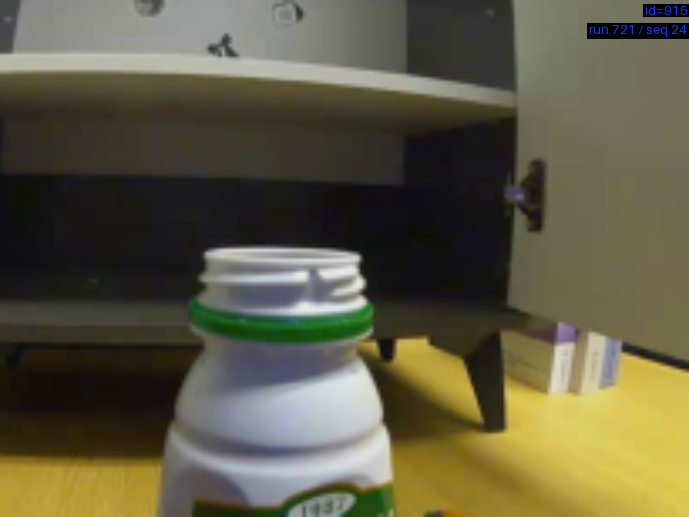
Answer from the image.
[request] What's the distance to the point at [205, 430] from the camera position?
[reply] 10.8 centimetres
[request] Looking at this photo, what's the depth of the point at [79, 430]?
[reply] 44.8 centimetres
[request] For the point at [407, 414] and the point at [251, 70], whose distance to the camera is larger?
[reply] The point at [407, 414]
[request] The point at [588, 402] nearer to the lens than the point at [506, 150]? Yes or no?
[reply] No
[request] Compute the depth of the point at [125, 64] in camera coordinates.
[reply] 35.1 centimetres
